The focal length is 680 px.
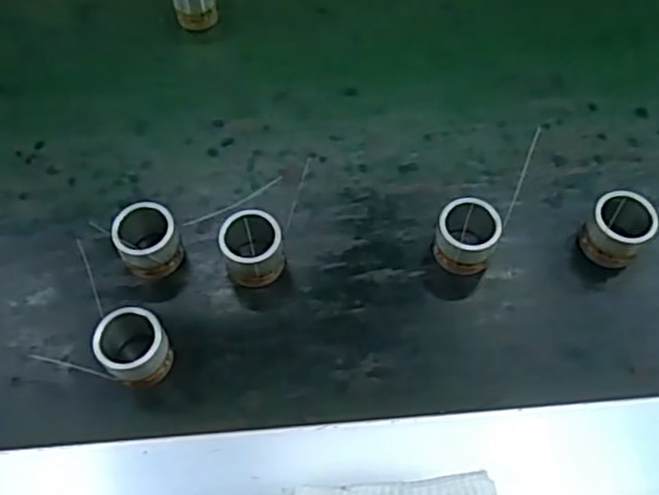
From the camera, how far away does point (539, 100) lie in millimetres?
336

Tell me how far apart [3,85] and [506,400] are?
0.936 ft

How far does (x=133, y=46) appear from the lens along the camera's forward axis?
0.361m

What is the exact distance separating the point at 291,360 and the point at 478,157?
0.130m

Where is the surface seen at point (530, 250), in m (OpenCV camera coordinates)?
(0.088, 0.001, 0.297)

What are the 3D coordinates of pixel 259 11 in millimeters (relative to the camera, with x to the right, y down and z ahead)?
(-38, -129, 371)

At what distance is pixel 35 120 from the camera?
335 mm

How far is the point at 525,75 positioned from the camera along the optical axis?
0.345 m

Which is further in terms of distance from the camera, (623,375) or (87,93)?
(87,93)

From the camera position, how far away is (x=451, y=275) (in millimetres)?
290

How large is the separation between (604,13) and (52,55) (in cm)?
29.5

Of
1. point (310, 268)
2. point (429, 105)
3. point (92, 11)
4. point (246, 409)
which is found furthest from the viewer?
point (92, 11)

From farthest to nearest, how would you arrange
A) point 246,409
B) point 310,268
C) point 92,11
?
1. point 92,11
2. point 310,268
3. point 246,409

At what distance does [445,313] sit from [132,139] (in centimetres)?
17.1

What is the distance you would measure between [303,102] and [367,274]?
0.101 metres

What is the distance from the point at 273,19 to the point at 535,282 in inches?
7.82

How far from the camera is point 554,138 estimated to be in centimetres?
32.3

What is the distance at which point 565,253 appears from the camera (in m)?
0.296

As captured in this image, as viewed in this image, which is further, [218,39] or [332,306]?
[218,39]

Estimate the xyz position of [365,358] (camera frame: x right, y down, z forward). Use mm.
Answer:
(14, 44, 273)

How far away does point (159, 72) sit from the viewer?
352mm

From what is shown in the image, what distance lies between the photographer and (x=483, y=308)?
0.282 meters
